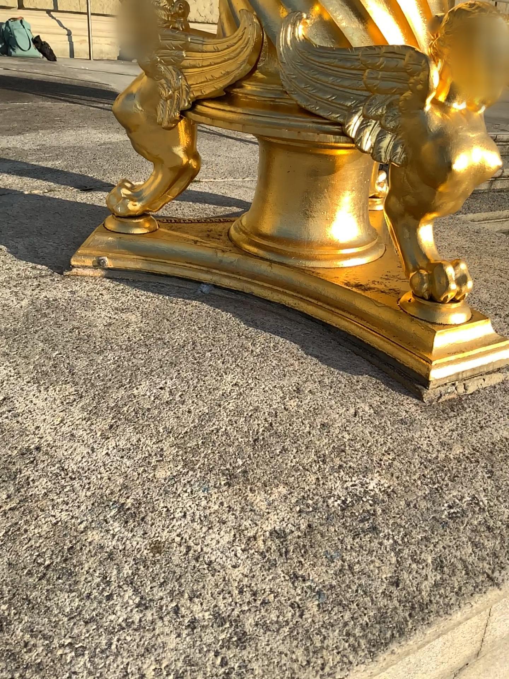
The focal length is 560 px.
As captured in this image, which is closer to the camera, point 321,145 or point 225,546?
point 225,546

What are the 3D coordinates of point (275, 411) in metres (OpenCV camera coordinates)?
(0.03, 0.10, 0.75)

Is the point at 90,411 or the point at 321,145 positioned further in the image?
the point at 321,145

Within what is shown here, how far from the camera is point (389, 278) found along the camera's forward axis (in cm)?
100

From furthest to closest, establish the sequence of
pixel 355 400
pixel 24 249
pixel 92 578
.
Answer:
pixel 24 249 → pixel 355 400 → pixel 92 578

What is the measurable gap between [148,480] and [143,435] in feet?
0.25

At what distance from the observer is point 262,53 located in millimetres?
853

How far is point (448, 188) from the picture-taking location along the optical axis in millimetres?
793

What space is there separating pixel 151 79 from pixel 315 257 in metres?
0.42

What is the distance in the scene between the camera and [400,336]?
0.86 meters

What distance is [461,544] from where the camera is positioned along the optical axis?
583 millimetres

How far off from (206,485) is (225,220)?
2.71 ft

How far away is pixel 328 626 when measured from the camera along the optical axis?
19.3 inches

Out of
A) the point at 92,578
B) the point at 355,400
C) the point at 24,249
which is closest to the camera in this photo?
the point at 92,578

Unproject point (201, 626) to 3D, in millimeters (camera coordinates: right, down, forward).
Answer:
(-44, 249, 478)

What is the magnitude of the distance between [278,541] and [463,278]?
0.51 metres

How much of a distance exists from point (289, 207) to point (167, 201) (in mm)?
256

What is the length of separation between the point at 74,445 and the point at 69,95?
2.96 m

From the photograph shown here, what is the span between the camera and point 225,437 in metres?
0.69

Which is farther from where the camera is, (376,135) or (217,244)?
(217,244)

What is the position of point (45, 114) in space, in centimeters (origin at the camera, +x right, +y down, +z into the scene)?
(-98, -103, 265)

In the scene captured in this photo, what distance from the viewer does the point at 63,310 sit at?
966mm

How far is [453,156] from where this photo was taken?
769mm
